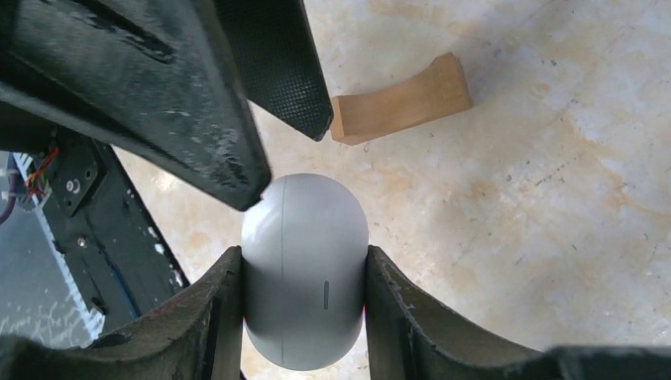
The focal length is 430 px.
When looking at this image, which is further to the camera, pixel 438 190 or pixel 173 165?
pixel 438 190

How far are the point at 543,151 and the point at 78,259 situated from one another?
0.402m

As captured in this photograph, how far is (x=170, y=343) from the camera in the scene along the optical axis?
0.225 ft

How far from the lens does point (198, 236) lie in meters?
0.331

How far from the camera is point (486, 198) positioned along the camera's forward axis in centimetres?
23.0

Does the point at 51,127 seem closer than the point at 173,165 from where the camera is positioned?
No

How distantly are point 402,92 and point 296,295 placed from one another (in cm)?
15.5

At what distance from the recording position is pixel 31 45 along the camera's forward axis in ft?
0.282

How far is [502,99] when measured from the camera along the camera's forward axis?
0.749ft

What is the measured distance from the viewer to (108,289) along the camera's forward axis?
14.74 inches

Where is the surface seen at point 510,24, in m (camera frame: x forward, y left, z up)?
(0.228, -0.092, 0.087)

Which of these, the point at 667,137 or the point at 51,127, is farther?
the point at 51,127

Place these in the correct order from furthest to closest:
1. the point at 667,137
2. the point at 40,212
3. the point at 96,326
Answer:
the point at 40,212
the point at 96,326
the point at 667,137

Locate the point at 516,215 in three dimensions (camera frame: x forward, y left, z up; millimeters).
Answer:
(222, -93, -13)

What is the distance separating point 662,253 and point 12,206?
56.6 centimetres

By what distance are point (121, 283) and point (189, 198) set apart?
0.108m

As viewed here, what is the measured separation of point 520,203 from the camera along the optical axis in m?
0.222

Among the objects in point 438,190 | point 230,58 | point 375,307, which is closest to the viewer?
point 230,58

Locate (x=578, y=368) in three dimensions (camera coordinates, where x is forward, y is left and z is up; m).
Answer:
(0.035, -0.020, -0.015)

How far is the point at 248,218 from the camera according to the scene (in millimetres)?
128

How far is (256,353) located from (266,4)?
9.37 inches

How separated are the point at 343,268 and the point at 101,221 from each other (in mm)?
340

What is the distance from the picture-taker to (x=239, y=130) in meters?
0.088
